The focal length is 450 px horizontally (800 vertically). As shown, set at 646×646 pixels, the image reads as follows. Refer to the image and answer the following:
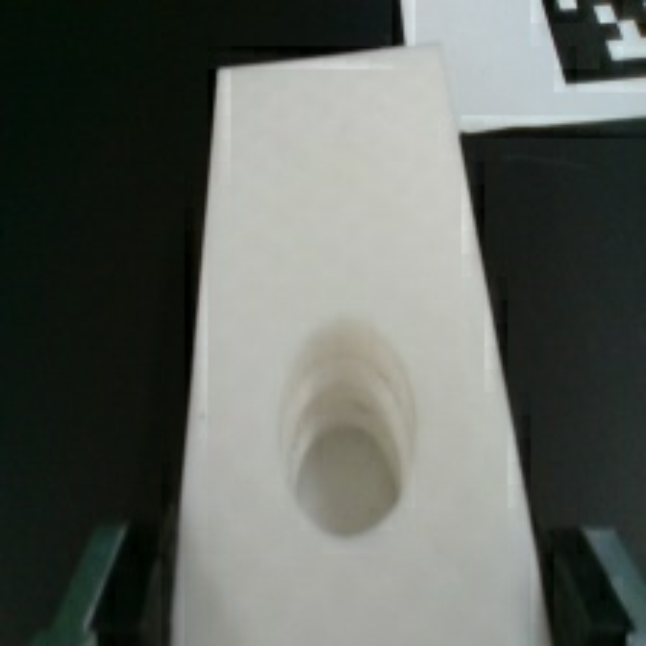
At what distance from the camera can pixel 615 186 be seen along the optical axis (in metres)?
0.14

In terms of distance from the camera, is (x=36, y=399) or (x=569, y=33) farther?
(x=569, y=33)

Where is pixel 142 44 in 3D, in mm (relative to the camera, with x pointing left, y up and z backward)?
(72, 60, -178)

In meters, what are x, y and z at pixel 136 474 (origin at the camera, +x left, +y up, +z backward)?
(0.048, -0.022, -0.116)

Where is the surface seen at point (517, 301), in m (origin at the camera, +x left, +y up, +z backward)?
(-0.053, 0.003, -0.127)

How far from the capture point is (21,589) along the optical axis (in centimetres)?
10.8

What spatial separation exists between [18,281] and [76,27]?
75 millimetres

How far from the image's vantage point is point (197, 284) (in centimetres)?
13.6

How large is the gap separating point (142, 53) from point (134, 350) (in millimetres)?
80

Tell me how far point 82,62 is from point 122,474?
108mm

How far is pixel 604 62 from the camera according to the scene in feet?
0.52

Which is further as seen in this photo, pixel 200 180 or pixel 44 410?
pixel 200 180

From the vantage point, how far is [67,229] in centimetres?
14.7

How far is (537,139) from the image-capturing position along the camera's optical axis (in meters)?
0.15

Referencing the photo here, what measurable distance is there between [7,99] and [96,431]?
0.10 m

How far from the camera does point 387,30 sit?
172 millimetres

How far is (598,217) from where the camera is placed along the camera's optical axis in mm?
135

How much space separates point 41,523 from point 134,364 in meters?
0.03

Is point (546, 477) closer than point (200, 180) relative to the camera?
Yes

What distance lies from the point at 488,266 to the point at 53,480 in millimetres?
122

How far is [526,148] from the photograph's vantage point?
0.15m
